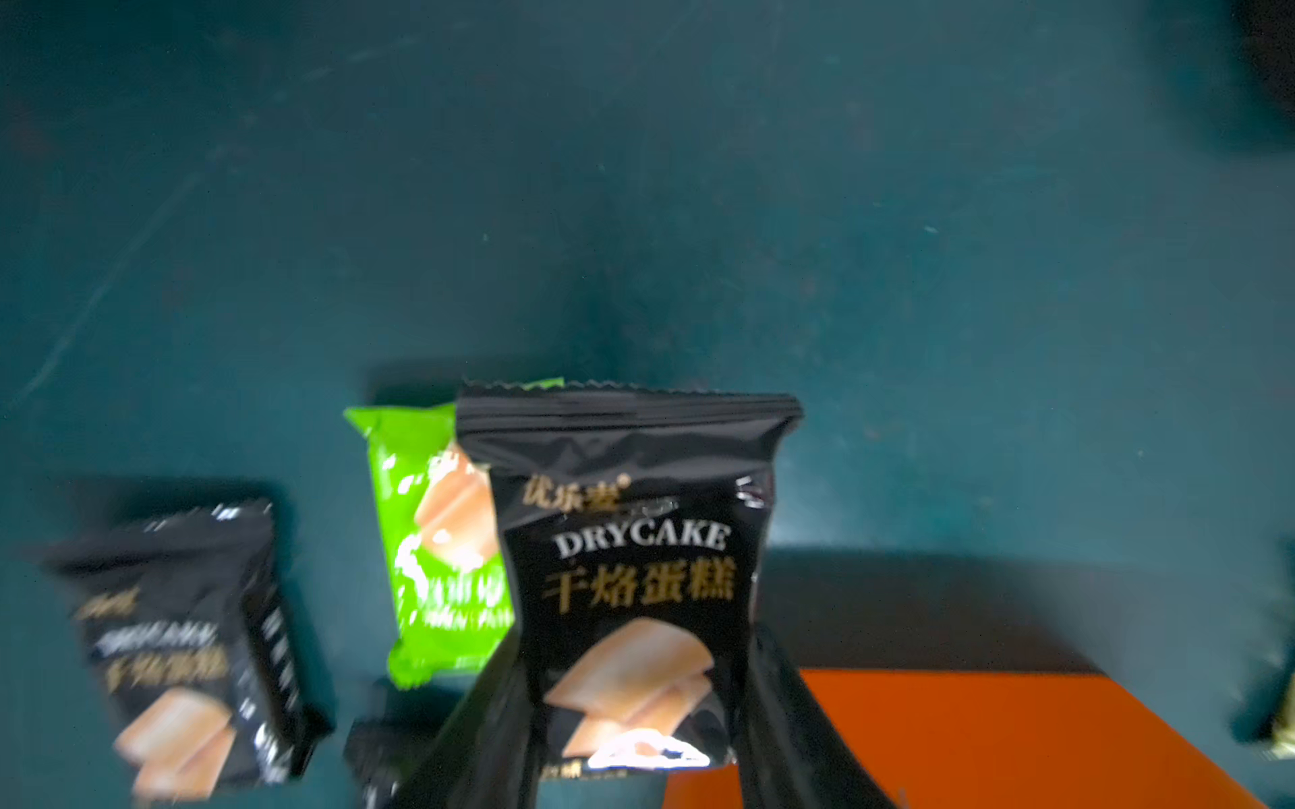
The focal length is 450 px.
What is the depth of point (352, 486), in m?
0.125
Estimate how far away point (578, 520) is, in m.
0.067
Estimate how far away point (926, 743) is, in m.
0.137
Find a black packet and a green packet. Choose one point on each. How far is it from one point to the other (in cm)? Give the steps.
Black packet: pixel (182, 616), depth ≈ 11.7 cm
Green packet: pixel (429, 487), depth ≈ 11.3 cm
Offset across the image ≈ 7.3 cm
Depth offset = 11.7 - 11.3 = 0.4 cm
Straight-line distance = √(offset across the image² + depth offset²) = √(7.3² + 0.4²) = 7.3 cm
